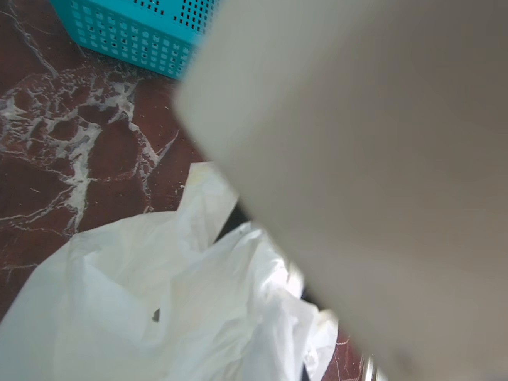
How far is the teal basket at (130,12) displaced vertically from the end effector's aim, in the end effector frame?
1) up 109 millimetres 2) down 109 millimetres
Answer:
1
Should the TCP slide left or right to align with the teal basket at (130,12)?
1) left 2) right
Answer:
1
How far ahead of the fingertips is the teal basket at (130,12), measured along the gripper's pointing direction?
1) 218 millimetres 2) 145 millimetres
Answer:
1
